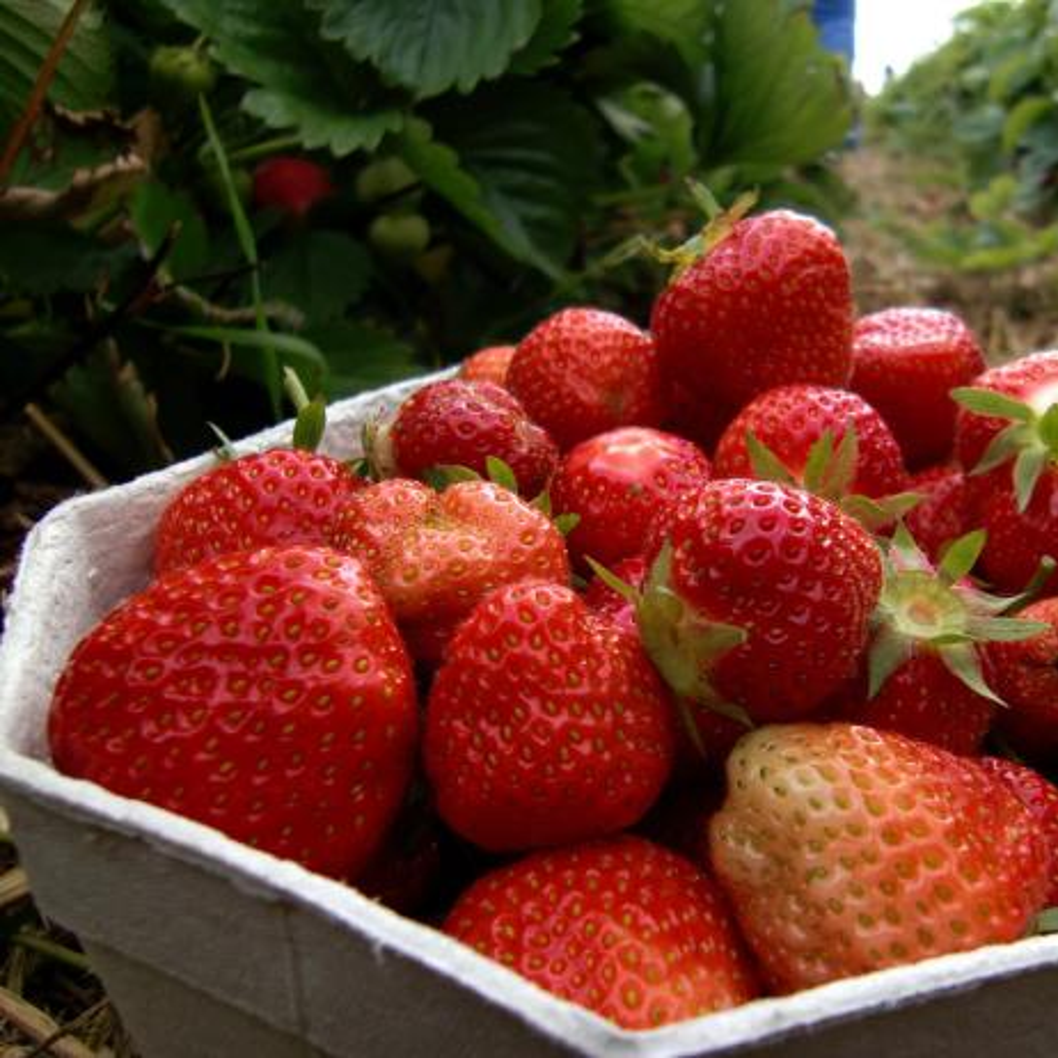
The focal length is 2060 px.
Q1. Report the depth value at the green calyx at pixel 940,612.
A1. From the lens, the green calyx at pixel 940,612 is about 29.8 cm away.

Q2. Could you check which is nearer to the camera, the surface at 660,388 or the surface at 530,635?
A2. Measured from the camera, the closer of the surface at 660,388 and the surface at 530,635 is the surface at 530,635.

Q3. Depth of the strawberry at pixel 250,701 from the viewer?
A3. The distance between the camera and the strawberry at pixel 250,701 comes out to 26.5 cm.

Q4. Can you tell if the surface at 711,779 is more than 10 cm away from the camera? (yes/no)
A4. Yes

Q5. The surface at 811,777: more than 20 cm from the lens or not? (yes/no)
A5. Yes

